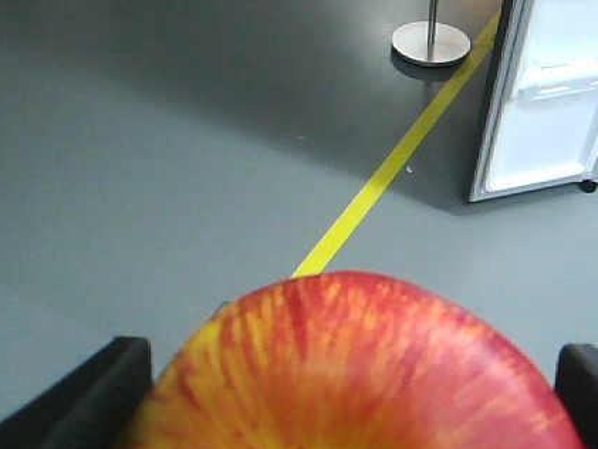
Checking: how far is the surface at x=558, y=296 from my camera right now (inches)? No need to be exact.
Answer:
Estimated at 62 in.
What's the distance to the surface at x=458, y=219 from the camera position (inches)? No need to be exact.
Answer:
It's roughly 70 in from the lens.
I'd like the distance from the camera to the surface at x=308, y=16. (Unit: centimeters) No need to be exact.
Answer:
Approximately 257 cm.
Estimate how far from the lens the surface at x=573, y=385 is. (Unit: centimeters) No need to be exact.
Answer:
Its depth is about 11 cm.
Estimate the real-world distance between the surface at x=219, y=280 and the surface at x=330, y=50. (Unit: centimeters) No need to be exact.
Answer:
Around 108 cm, point to point.
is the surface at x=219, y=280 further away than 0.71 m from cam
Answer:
Yes
